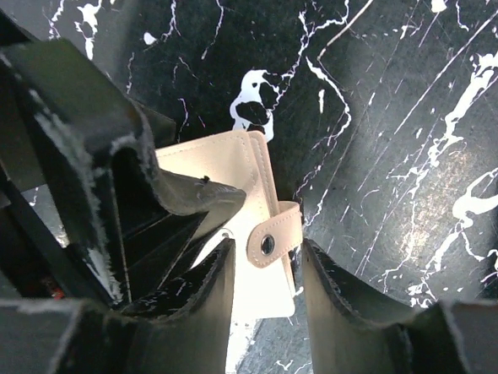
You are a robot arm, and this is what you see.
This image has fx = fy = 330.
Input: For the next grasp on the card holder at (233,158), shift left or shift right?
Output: Left.
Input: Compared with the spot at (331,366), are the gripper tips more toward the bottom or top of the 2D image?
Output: Top.
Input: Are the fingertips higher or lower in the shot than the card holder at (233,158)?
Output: Lower.
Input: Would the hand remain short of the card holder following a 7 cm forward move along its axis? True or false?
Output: False.
